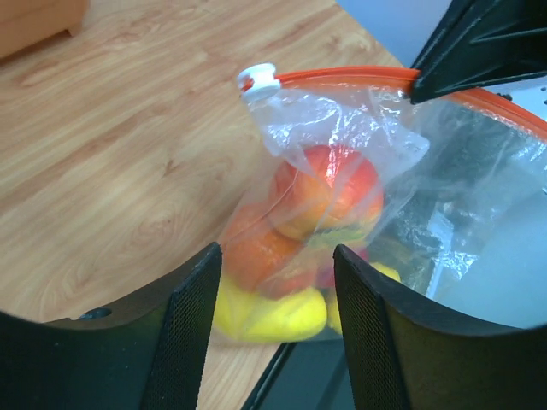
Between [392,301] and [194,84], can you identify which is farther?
[194,84]

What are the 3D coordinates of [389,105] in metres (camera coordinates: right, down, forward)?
(0.057, -0.053, 0.171)

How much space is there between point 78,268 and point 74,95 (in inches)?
7.15

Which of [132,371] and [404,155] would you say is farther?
[404,155]

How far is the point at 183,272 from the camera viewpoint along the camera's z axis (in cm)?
10.8

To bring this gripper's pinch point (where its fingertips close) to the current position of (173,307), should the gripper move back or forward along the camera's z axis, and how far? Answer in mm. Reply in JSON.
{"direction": "back", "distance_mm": 66}

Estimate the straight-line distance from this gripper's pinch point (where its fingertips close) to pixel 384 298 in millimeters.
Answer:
69

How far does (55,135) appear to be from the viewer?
313 millimetres

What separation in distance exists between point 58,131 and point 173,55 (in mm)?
172

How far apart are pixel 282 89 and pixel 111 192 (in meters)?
0.229

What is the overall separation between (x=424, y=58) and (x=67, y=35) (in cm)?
38.1

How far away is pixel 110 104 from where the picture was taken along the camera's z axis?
13.77 inches

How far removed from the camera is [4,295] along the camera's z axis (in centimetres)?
24.9

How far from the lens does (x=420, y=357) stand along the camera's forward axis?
60mm

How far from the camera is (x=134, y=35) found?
0.400m

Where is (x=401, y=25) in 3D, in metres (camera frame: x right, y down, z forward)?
(0.241, -0.360, 0.651)

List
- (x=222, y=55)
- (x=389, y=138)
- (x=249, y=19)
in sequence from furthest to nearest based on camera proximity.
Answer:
1. (x=249, y=19)
2. (x=222, y=55)
3. (x=389, y=138)

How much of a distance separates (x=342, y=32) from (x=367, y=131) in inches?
19.87

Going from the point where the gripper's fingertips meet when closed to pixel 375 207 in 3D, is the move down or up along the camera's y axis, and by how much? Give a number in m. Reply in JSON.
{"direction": "up", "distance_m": 0.020}

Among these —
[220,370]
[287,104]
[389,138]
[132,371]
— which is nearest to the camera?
[132,371]

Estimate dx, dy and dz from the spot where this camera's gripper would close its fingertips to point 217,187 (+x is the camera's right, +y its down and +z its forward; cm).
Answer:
(-6.6, -4.2, 21.3)

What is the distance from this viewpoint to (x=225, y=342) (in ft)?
0.987

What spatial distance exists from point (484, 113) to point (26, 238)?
34.2cm

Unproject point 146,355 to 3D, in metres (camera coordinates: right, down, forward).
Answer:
(-0.027, 0.030, 0.067)

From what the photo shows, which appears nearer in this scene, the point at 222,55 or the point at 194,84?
the point at 194,84

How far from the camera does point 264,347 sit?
0.314 m

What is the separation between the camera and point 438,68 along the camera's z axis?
15.9cm
